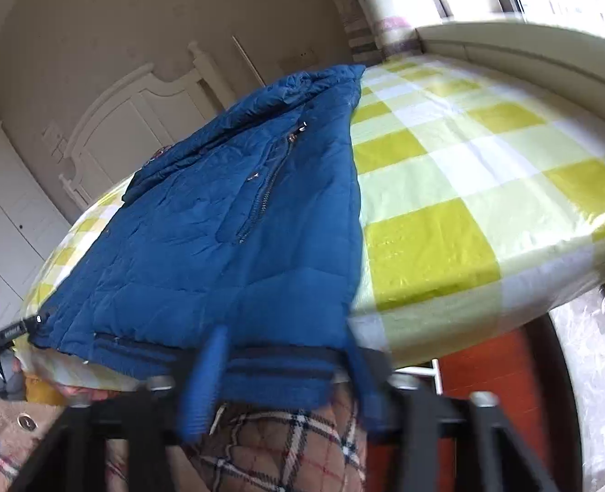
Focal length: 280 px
**Question:** Which one's further back, the spot at pixel x=142, y=51 or the jacket at x=213, y=233?
**Answer:** spot at pixel x=142, y=51

**Question:** Give the depth of the tan plaid-lined coat at x=282, y=475 relative to the camera. Report lengths in inches. Leave out the unit.
**Answer:** 7.2

**Question:** The checked cover at x=465, y=187 and the spot at pixel x=48, y=245: how much farther off is the second one in inches? Leave out the unit.
**Answer:** 57.2

**Question:** Give me the depth of the spot at pixel x=95, y=71. Report lengths in inches. Leave out the unit.
**Answer:** 42.3

**Question:** Can you tell if the spot at pixel x=506, y=260 is closer to the camera than the spot at pixel x=68, y=183?
**Answer:** yes

**Question:** What's the depth of the spot at pixel x=313, y=115 in this frame in inches? Leave out the unit.
**Answer:** 11.3

**Question:** Tell me how far into the scene the spot at pixel x=51, y=240 sits, measured from the camera. Report lengths in inches. Leave out the unit.
**Answer:** 64.4

**Question:** Measure the straight-line distance from the checked cover at x=465, y=187 to the tan plaid-lined coat at x=282, y=475. Report lengths in inches. Leave out the unit.
**Answer:** 10.0

